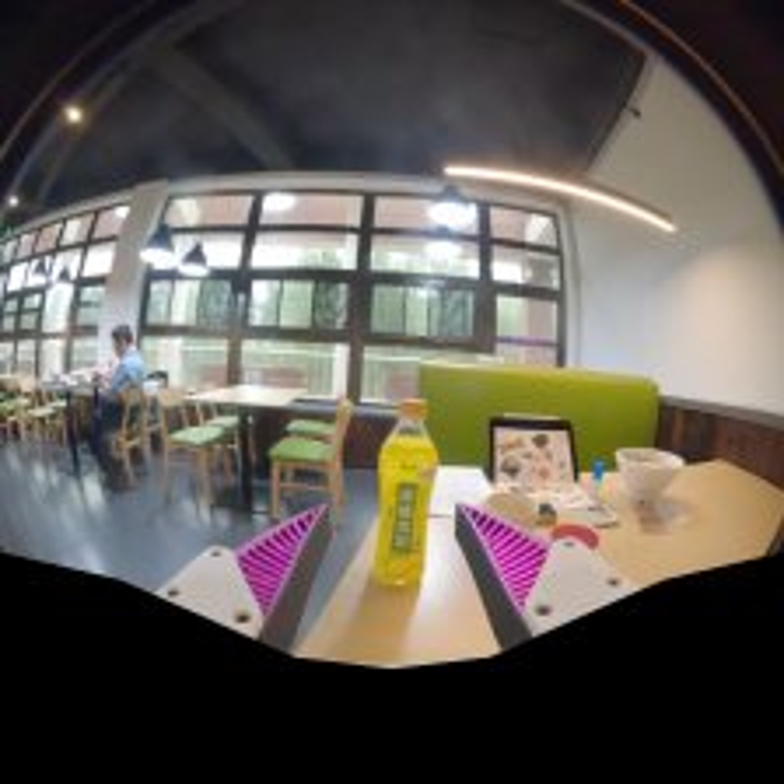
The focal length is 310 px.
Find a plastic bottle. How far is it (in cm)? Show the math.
Location: (407, 460)
Endpoints: (378, 490), (427, 492)
Size in pixels = √((427 − 378)² + (492 − 490)²) = 49 px
True size ≈ 5.0 cm
Depth = focal length × true size / size in pixels = 310 × 5.0 / 49 = 31.6 cm
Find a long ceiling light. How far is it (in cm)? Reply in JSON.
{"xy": [607, 197], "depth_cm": 86.0}
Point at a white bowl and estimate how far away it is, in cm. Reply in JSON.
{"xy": [645, 470], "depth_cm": 44.7}
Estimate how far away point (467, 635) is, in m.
0.22
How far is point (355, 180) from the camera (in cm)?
276.0
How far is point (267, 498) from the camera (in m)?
2.10
